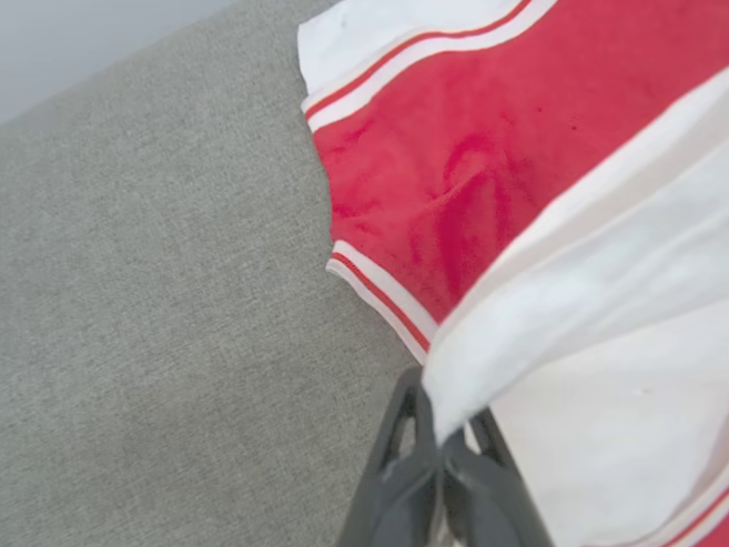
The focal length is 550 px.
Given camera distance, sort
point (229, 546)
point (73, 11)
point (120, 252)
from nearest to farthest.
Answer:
1. point (229, 546)
2. point (120, 252)
3. point (73, 11)

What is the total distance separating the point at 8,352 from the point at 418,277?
7.94 inches

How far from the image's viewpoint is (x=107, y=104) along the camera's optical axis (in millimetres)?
307

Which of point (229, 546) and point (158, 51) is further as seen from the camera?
point (158, 51)

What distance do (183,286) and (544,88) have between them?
0.178m

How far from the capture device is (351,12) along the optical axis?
0.259 m

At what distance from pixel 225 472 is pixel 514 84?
0.197 meters

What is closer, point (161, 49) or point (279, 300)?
point (279, 300)

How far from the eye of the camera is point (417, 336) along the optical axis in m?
0.206

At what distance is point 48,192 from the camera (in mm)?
300

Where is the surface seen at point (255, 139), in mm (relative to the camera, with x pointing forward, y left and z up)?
(265, 50, 63)

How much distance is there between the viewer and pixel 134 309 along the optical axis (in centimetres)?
25.7

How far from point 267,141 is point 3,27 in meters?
0.250

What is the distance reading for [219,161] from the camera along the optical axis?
268 mm

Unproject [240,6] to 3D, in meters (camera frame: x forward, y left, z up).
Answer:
(0.302, 0.065, 0.141)

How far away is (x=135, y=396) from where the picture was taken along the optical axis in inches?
9.51

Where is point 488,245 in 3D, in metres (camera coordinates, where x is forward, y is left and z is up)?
(0.206, -0.048, 0.011)

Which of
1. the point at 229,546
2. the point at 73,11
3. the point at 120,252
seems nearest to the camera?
the point at 229,546

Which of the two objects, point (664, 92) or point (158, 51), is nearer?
point (664, 92)

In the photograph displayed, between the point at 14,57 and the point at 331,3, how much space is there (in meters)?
0.257

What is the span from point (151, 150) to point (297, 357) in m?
0.138

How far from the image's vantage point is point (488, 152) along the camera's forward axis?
219 mm

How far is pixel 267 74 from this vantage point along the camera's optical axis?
0.277 m
